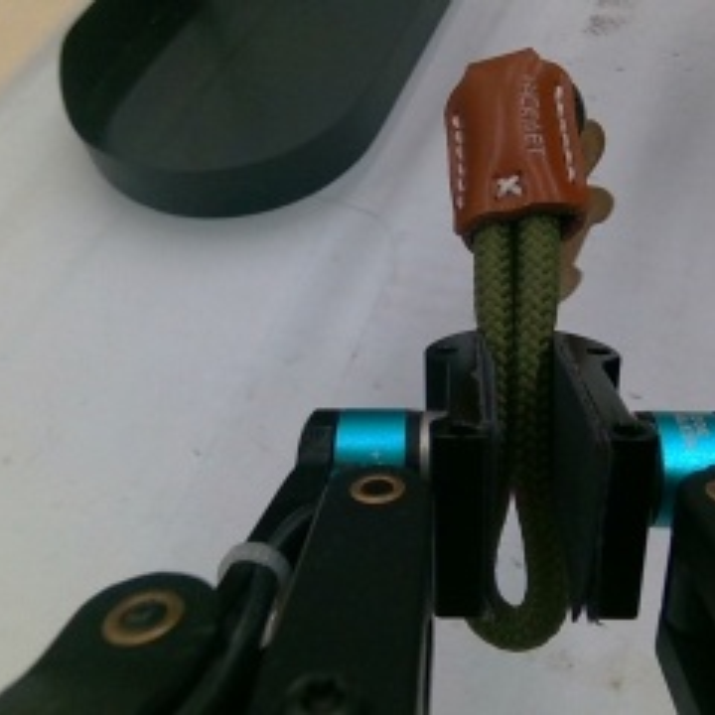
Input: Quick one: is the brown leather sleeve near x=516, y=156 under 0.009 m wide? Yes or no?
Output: no
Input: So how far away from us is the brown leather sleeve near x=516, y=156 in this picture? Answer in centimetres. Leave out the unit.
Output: 9.3
